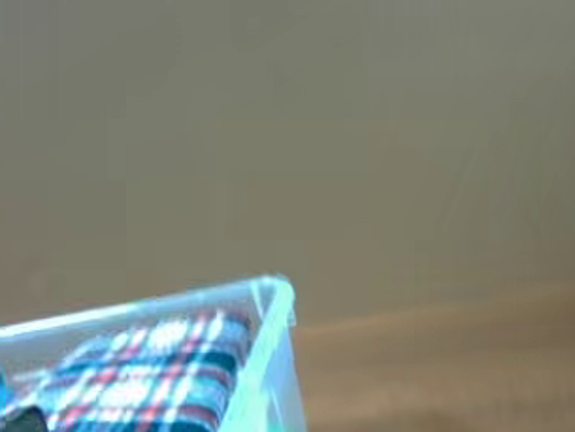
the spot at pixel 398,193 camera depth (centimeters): 61
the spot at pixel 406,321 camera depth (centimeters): 62
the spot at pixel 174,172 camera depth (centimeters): 64
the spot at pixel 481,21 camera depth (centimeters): 53
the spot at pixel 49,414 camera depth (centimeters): 35
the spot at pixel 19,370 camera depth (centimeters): 51
